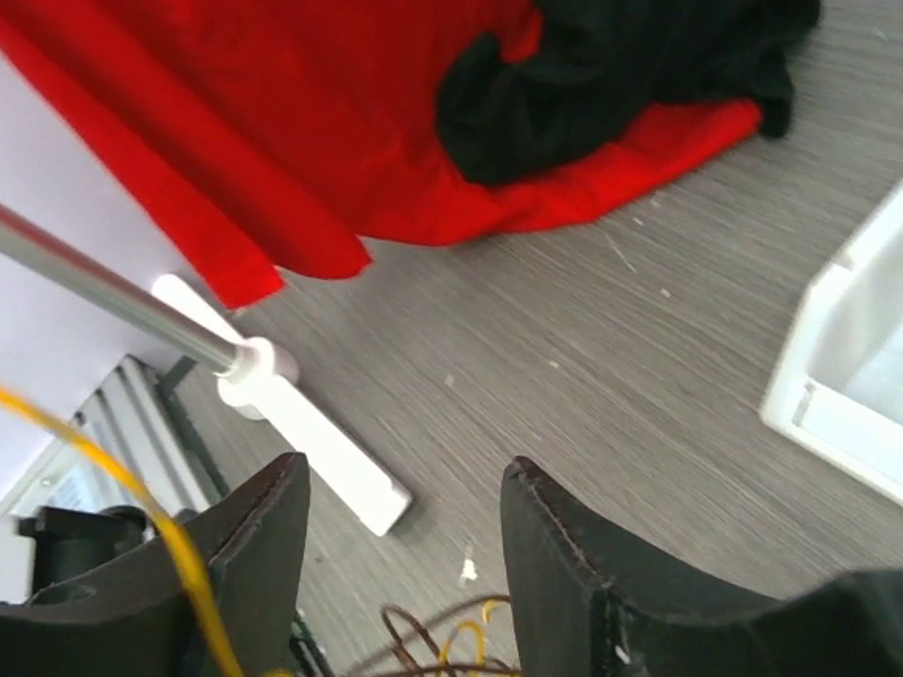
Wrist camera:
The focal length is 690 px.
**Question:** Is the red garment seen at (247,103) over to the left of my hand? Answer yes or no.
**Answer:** yes

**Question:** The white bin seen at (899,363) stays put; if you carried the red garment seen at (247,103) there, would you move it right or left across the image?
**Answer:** right

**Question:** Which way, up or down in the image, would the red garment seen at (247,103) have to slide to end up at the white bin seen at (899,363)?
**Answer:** down

